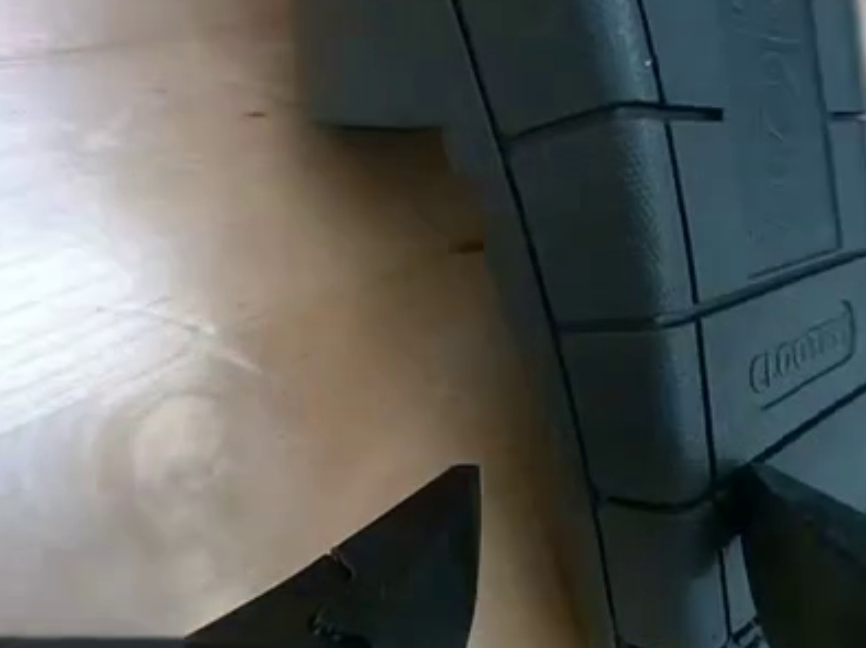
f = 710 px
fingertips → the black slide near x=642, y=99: 57 millimeters.
